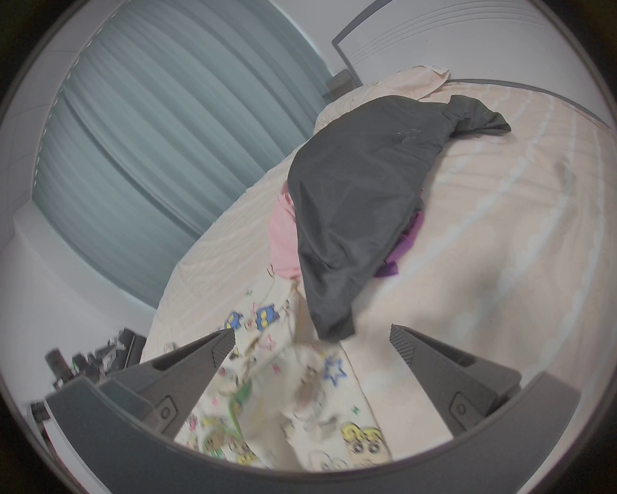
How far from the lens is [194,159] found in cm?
102.4

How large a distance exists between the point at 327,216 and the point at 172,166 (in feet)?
4.84

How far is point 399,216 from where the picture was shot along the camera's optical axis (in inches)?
5.11

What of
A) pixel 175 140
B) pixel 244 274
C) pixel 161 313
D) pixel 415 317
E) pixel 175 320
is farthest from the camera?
pixel 175 140

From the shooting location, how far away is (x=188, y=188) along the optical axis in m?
1.13

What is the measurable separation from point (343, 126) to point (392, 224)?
262 millimetres

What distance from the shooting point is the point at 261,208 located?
0.56 meters

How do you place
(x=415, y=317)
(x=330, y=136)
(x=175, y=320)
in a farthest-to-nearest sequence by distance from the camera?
(x=175, y=320)
(x=330, y=136)
(x=415, y=317)

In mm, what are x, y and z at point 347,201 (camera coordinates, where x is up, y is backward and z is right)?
(47, -165, 41)

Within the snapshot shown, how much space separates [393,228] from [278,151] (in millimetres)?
1289

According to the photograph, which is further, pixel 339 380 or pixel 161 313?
pixel 161 313

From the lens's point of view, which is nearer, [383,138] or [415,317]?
[415,317]

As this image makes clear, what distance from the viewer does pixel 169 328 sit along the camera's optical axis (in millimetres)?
472

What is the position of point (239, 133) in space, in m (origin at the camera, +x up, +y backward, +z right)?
(0.831, -1.016, -0.498)

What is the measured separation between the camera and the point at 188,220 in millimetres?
1262

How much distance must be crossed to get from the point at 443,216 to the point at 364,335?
0.16m

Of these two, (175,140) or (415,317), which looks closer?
(415,317)

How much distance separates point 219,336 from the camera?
0.08m

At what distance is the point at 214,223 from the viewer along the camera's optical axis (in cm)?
101.9

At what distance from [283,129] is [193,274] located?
3.774 ft

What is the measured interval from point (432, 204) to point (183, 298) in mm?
790

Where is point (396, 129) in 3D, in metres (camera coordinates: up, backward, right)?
(0.204, -0.228, 0.154)

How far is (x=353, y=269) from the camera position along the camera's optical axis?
13.8 cm
